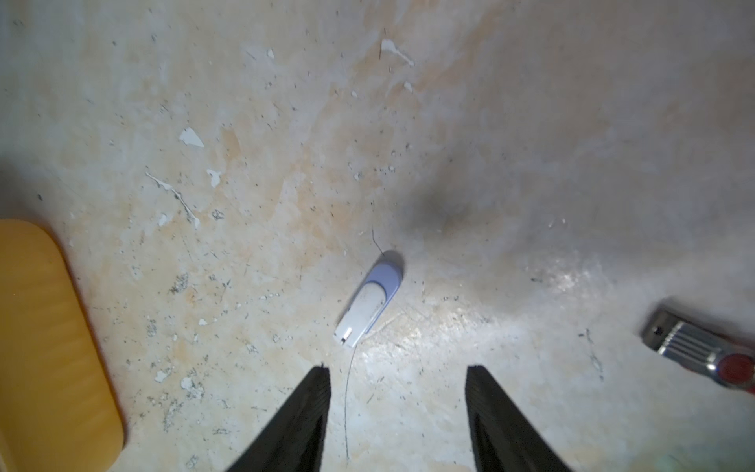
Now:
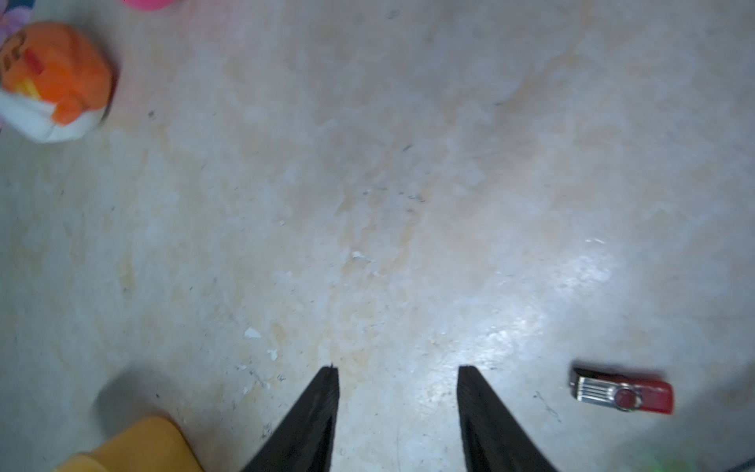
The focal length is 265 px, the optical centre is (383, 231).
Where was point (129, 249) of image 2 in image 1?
out of view
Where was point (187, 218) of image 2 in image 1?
out of view
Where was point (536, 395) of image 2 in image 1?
[583, 334]
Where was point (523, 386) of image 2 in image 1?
[569, 315]
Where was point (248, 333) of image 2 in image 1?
[185, 136]
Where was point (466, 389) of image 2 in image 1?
on the gripper
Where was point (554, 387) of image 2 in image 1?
[616, 330]
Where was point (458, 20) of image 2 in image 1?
out of view
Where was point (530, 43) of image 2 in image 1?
out of view
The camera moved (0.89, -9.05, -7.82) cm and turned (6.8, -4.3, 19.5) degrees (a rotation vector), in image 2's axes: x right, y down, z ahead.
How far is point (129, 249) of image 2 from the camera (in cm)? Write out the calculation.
Match in image 1: out of view, so can't triangulate
Depth by eye ≈ 30.7 cm
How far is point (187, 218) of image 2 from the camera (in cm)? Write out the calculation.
Match in image 1: out of view, so can't triangulate
Depth by eye ≈ 27.5 cm
